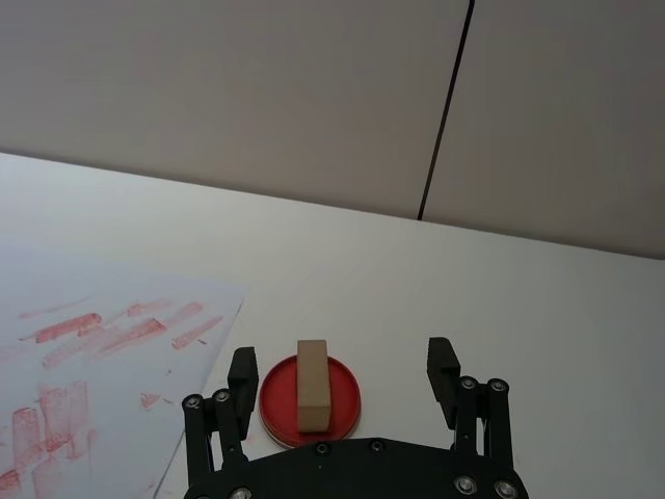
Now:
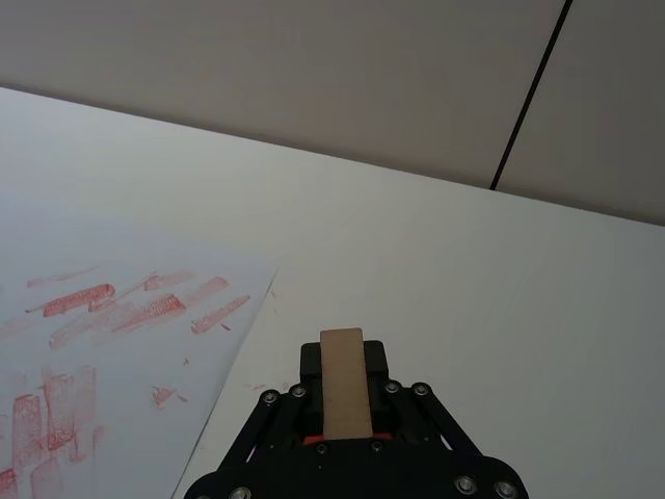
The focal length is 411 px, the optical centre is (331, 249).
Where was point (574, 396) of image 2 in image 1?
[493, 377]
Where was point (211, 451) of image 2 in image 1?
hidden
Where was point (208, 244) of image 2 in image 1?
[183, 276]
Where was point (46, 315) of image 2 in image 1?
[38, 341]
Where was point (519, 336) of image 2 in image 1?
[448, 335]
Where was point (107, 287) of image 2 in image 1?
[94, 315]
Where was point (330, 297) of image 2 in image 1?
[292, 313]
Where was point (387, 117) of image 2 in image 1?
[332, 167]
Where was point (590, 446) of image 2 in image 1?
hidden
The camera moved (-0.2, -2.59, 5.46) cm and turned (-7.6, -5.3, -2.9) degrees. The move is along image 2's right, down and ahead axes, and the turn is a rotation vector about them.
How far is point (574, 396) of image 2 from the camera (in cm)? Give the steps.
In image 1: (493, 377)
Lens distortion: small
With the camera's turn undone = (493, 377) rotated by (7.6, 5.3, 2.9) degrees = (527, 332)
Disparity in y = 332 - 396 = -64 px
Pixels from centre = 332 - 249 = 83 px
Depth = (focal length · move down - pixels from centre · move ahead) / disparity = (411 · (-2.59) - 83 · 5.46) / (-64) = (-1064.49 - 453.18) / (-64) = -1517.67 / (-64) = 23.7 cm
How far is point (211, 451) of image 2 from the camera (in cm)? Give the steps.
In image 1: hidden, so can't triangulate
Estimated depth ≈ 20.7 cm
